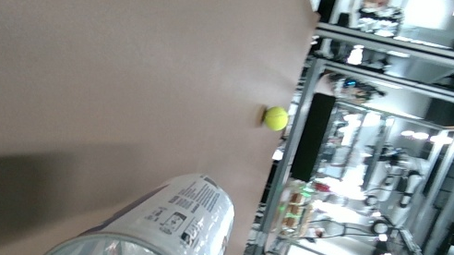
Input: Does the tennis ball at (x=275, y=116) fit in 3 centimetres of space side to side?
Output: No.
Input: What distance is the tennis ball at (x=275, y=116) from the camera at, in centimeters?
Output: 100.2
